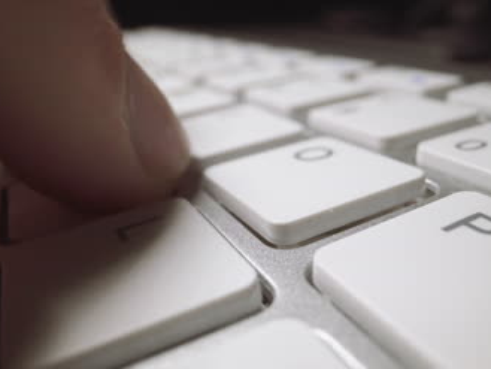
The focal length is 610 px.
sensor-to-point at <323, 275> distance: 4.3 cm
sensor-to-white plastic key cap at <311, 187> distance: 5.5 cm
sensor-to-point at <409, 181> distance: 5.4 cm
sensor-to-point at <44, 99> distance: 4.6 cm
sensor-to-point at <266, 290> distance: 4.4 cm
